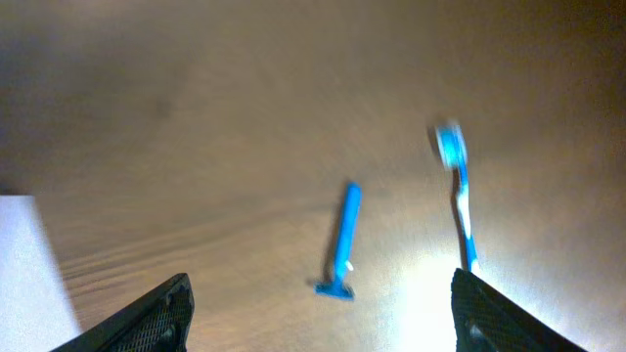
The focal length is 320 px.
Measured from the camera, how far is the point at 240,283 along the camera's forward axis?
32.3 centimetres

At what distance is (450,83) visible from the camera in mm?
342

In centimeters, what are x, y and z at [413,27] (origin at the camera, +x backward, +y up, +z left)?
(-34.5, 16.1, -11.3)

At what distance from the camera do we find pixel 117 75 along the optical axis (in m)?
0.331

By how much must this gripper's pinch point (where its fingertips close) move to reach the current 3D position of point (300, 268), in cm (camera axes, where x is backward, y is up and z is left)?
(-23.1, -6.1, 0.9)

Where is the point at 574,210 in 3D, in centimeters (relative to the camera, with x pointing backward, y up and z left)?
(-33.9, -3.9, -28.5)

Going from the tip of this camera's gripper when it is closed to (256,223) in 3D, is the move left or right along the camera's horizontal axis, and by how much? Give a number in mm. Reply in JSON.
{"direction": "left", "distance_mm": 55}

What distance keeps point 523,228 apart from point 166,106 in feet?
1.311

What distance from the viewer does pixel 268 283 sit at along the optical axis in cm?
32.4

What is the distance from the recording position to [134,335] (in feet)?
0.217

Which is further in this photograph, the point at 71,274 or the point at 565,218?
the point at 565,218

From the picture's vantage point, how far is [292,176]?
0.330 metres

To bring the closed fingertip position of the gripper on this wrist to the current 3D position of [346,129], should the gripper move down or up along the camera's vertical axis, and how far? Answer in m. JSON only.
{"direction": "up", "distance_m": 0.083}

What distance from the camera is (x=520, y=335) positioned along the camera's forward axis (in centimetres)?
6.3

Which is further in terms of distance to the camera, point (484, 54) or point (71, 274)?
point (484, 54)

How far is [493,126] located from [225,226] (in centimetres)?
30.4

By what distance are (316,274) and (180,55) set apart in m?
0.270

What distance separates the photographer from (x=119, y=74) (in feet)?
1.086

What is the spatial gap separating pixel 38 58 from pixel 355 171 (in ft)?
1.155

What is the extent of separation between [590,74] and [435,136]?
0.190 meters

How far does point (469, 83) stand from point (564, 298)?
0.251 metres

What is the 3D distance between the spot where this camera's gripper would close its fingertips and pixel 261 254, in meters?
0.240

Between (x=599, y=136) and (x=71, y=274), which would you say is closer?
(x=71, y=274)

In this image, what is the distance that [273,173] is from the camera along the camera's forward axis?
33.0 centimetres

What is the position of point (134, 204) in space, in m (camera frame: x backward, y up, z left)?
(-0.323, -0.030, 0.180)
